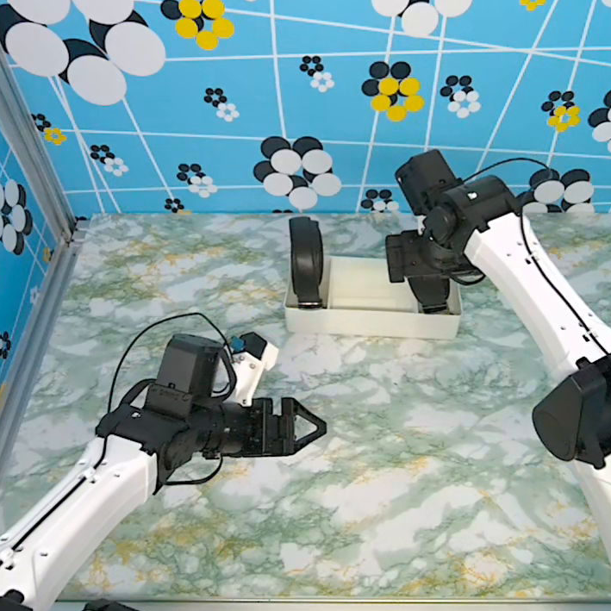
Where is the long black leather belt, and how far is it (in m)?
(308, 245), 0.970 m
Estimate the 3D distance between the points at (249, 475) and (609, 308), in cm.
67.0
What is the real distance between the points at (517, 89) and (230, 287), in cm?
59.5
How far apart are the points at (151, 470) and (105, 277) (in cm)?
65.0
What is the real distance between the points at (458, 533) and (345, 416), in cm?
23.1
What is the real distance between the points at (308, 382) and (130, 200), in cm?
52.5
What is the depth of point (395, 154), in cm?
115.8
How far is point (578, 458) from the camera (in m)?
0.640
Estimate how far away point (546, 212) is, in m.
1.251
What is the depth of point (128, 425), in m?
0.611
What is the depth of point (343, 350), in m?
1.054
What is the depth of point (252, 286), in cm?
113.8
